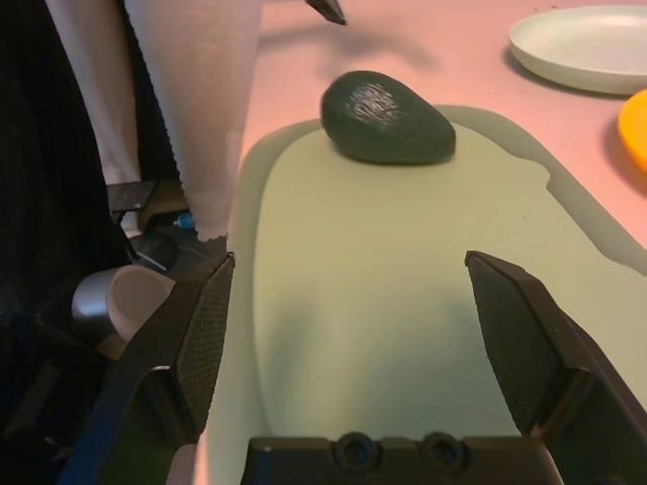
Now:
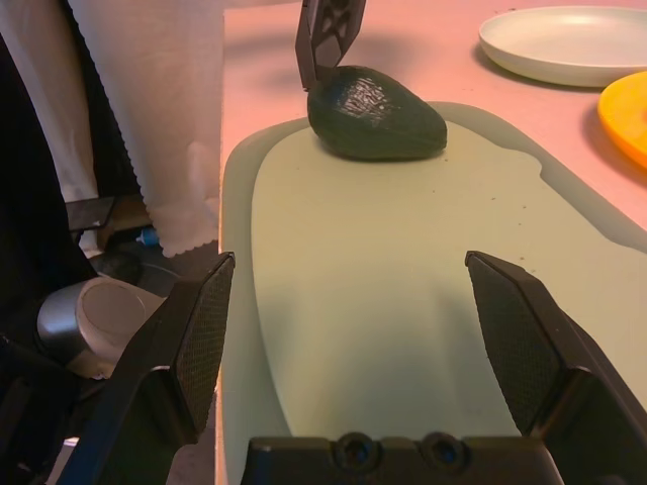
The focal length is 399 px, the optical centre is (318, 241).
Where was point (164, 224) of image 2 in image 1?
[200, 210]
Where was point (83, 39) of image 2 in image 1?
[132, 31]
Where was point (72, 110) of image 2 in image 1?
[119, 98]
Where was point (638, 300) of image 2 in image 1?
[623, 320]
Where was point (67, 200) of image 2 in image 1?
[109, 183]
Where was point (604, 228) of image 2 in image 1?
[603, 245]
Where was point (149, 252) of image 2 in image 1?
[185, 235]
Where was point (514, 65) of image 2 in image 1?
[540, 69]
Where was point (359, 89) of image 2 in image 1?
[368, 94]
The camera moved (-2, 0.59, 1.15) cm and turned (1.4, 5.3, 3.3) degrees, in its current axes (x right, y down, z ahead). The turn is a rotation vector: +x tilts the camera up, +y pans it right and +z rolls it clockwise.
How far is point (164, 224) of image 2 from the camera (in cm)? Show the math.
Match in image 1: (200, 210)
Lens distortion: small
With the camera's turn undone = (200, 210) rotated by (-1.4, -5.3, -3.3) degrees = (157, 227)
Disparity in x = 157 - 164 = -7 px, too small to triangulate
Estimated depth ≈ 102.4 cm
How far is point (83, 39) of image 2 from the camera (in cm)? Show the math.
Match in image 1: (132, 31)
Lens distortion: small
With the camera's turn undone = (132, 31) rotated by (-1.4, -5.3, -3.3) degrees = (75, 46)
Disparity in x = 75 - 83 = -8 px, too small to triangulate
Estimated depth ≈ 76.6 cm
